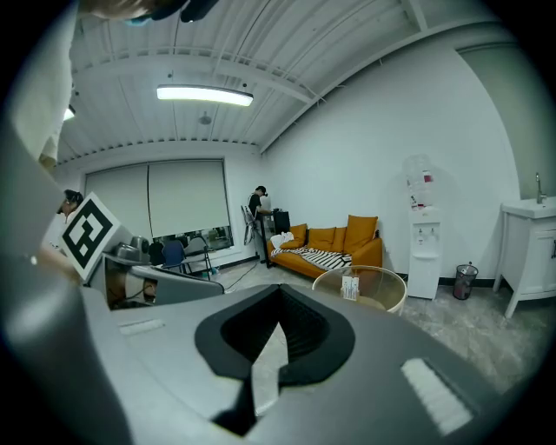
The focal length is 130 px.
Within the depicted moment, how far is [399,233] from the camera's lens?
109.9 centimetres

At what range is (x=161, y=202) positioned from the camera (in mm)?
2248

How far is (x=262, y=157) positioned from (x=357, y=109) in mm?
2498

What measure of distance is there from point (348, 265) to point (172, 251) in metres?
2.80

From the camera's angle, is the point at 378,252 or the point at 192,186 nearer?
the point at 378,252

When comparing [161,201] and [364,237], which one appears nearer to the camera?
[364,237]

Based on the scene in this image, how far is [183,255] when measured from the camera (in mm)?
2102

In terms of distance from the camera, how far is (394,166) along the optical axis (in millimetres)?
1034

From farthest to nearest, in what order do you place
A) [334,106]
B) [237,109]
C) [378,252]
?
[237,109]
[334,106]
[378,252]

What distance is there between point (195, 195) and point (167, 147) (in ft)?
4.03

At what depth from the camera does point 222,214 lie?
2.92 m

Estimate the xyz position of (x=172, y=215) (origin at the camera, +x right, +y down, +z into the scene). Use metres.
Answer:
(-2.309, -0.109, 2.376)

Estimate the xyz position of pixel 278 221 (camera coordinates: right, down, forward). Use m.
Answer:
(-0.020, 0.003, 2.586)

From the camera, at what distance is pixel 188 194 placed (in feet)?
8.38

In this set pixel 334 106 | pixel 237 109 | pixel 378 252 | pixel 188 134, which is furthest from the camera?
pixel 188 134

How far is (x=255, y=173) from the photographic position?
10.281 ft

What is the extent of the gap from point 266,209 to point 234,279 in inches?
69.19

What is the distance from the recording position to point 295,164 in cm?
231.6

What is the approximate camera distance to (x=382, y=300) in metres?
0.57

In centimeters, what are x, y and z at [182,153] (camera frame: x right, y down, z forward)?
(-203.5, -142.7, 222.1)

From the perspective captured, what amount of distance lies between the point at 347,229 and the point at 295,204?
1160 millimetres

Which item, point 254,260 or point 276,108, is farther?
point 254,260

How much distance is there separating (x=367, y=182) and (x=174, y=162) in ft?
11.95
